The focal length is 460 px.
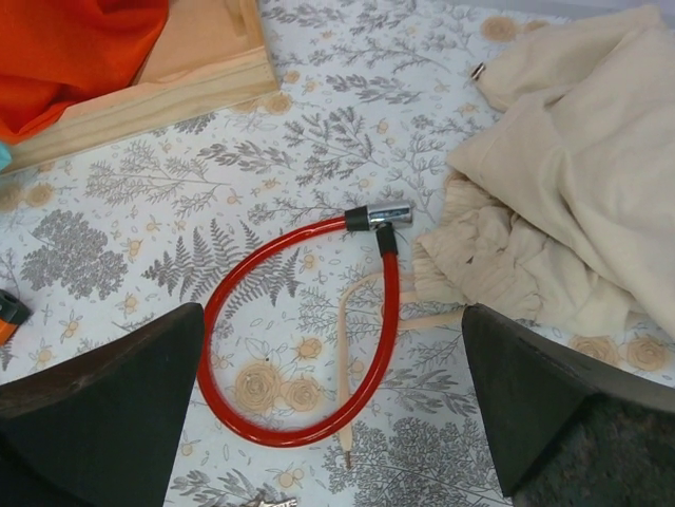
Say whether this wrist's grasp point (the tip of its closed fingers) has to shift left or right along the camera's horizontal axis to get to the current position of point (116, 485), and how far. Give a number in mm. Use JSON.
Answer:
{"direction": "left", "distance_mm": 44}

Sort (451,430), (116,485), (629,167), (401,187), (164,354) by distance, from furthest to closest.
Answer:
(401,187) > (451,430) > (629,167) > (164,354) > (116,485)

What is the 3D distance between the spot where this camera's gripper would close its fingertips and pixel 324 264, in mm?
278

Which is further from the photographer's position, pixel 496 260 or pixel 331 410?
pixel 331 410

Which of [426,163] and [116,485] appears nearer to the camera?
[116,485]

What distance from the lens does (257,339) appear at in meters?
0.409

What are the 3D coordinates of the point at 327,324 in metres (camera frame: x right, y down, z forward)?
(-0.009, 0.063, 0.405)

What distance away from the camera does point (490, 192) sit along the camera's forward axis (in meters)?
0.375

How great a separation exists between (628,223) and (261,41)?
37.6 cm

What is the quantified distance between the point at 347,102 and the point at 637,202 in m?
0.292

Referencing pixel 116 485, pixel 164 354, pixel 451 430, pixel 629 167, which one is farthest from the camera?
pixel 451 430

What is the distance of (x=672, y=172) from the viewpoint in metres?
0.323

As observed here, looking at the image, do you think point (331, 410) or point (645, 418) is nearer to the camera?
point (645, 418)

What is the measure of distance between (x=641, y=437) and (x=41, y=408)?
88 mm

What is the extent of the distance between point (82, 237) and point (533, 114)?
444 millimetres

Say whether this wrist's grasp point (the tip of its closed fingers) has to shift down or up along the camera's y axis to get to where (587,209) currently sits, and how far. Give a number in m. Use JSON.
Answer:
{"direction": "up", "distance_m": 0.050}

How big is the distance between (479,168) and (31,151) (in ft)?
1.533

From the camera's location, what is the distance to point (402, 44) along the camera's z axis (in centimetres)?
51.1

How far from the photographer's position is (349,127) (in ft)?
1.573

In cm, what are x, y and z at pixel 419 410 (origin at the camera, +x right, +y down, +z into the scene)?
(6.6, 12.8, 36.9)

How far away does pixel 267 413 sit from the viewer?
38.4 centimetres

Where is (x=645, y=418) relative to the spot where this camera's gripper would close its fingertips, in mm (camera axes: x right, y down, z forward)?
(44, 3, -87)

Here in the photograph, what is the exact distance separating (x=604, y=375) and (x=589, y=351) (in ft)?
1.067

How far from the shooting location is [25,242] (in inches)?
18.89

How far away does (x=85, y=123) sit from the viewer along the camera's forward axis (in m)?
0.478

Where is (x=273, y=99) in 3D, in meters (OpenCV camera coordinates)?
(-0.071, -0.170, 0.506)

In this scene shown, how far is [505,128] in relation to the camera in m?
0.380
